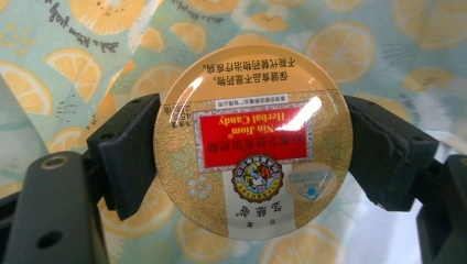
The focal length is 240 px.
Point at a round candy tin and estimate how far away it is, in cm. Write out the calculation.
Location: (253, 129)
Edge pixels: (154, 142), (351, 142)
Apparent size = 351 - 154 = 197 px
Real size ≈ 6.9 cm
Distance from the camera = focal length · real size / apparent size = 240 · 6.9 / 197 = 8.4 cm
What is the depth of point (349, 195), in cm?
14.9
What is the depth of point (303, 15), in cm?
19.3
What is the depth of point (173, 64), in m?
0.17
